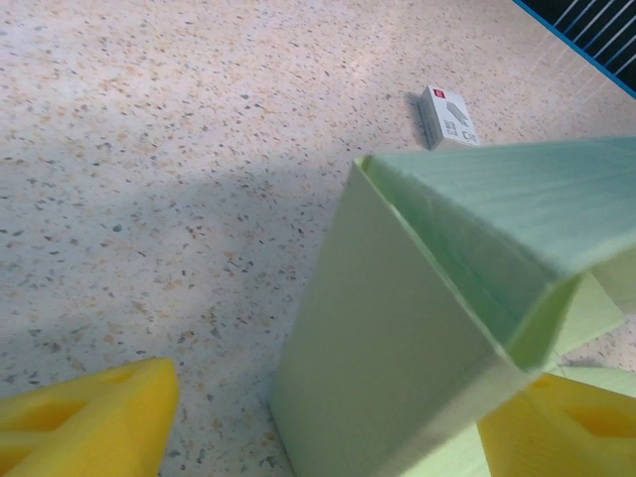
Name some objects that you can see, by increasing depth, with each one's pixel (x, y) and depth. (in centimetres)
- light green paper box: [441, 286], 5.3 cm
- small white box: [446, 120], 25.5 cm

